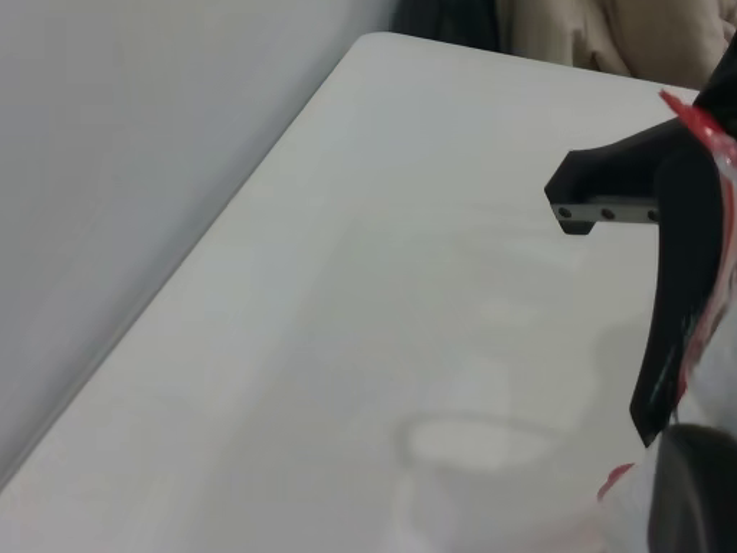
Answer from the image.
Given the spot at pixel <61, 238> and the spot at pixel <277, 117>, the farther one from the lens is the spot at pixel <277, 117>.
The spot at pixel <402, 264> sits 54.1 centimetres from the camera.
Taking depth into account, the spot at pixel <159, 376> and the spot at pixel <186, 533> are 10.0 centimetres apart.
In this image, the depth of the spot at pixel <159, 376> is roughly 45.4 centimetres.
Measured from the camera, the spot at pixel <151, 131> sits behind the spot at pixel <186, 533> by 10.6 centimetres.
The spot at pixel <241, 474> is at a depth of 40.5 centimetres.
